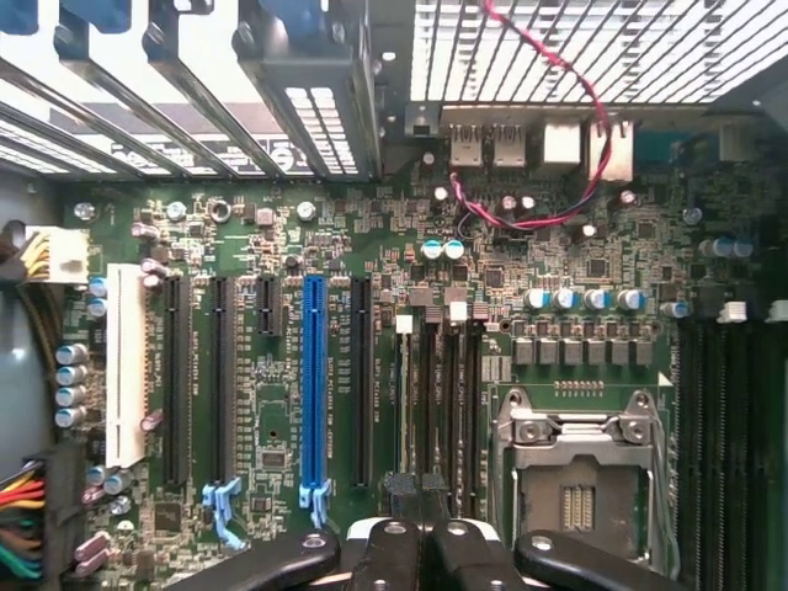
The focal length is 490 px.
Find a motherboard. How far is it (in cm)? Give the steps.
Position in the image: (299, 345)
Edge pixels: (65, 372), (702, 363)
Size in pixels = sqrt((702 - 65)^2 + (372 - 363)^2) = 637 px
Actual size: about 28.0 cm
Distance = focal length * actual size / size in pixels = 490 * 28.0 / 637 = 21.5 cm
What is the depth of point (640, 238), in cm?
21.5
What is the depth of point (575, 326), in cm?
21.5
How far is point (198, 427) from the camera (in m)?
0.217
